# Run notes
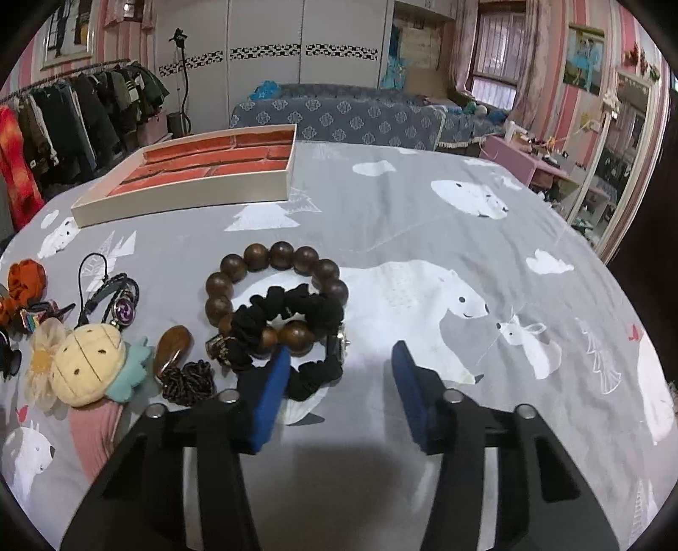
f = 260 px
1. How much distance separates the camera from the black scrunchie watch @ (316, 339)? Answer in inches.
6
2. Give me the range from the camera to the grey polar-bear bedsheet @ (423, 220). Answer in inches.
10
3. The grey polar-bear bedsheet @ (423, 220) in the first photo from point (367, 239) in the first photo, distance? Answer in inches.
3
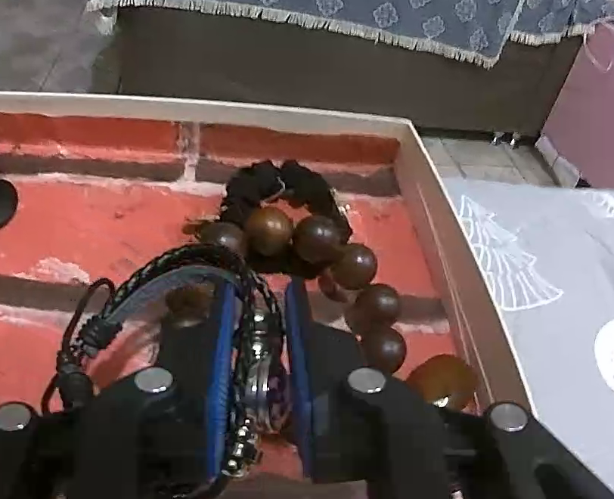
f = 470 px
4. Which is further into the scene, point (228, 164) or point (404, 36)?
point (404, 36)
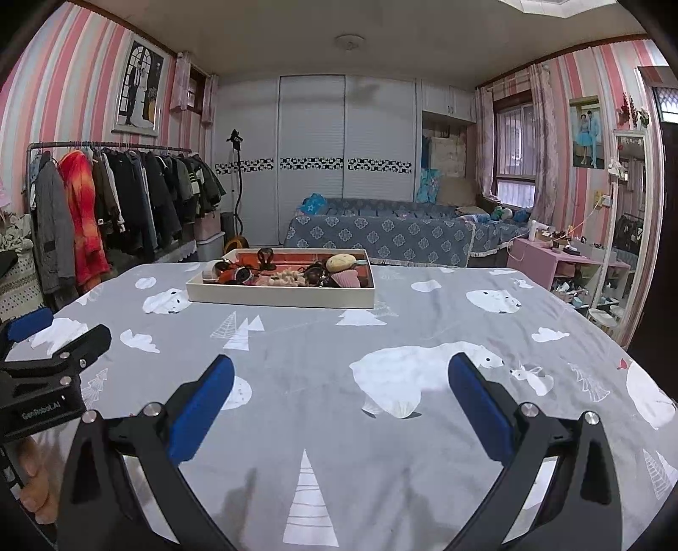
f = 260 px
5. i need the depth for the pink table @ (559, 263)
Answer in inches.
52
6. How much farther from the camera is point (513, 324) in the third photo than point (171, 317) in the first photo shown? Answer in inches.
7
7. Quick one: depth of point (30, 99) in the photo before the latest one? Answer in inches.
8
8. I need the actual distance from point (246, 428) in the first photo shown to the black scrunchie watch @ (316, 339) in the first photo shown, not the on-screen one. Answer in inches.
3
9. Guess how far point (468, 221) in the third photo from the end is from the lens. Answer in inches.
10
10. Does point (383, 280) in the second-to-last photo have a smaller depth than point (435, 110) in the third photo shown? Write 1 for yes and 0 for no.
1
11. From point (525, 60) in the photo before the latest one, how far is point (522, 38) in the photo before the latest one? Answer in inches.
4
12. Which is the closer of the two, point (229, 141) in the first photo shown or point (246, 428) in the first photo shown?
point (246, 428) in the first photo shown
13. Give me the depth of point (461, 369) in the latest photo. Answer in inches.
4
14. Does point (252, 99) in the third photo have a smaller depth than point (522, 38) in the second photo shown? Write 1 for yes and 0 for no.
0
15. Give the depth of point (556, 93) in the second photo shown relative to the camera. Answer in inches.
64
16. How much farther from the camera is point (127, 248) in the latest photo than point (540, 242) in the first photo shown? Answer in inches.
47
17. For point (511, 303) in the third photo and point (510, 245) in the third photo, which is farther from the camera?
point (510, 245) in the third photo
